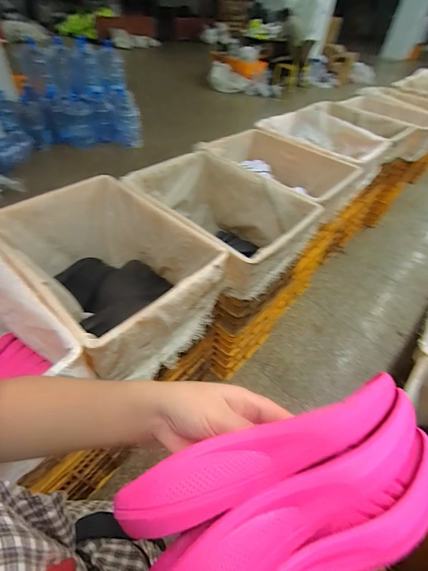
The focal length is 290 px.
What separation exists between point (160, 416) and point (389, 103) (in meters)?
2.548

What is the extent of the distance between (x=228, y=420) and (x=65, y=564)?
0.556ft

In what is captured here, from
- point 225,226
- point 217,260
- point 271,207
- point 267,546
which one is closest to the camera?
point 267,546

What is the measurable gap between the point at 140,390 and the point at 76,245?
3.436ft

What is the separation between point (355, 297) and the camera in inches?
72.13

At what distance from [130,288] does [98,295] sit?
0.121 metres

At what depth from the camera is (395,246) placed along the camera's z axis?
2091 mm

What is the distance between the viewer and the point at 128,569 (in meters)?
0.362

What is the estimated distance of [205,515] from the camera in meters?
0.194

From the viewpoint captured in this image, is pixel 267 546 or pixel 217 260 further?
pixel 217 260

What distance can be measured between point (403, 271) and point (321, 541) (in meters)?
2.191

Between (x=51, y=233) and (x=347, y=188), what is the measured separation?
1247 millimetres

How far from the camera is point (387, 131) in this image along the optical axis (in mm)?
1948

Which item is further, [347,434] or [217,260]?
[217,260]

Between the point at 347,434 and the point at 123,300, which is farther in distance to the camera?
the point at 123,300

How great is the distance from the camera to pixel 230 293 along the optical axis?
97.2cm

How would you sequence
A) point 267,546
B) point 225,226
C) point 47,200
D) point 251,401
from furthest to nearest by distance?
point 225,226 → point 47,200 → point 251,401 → point 267,546

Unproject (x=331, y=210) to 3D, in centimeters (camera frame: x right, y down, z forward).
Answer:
(52.0, -33.6, 124.7)

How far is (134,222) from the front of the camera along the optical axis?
1135mm

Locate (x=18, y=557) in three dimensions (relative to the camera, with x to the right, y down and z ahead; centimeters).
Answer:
(-12.3, 17.1, 18.9)

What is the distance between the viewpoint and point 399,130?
1905mm

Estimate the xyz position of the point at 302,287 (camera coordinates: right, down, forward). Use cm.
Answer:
(53.7, 0.7, 173.4)

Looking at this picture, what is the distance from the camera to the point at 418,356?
3.447ft
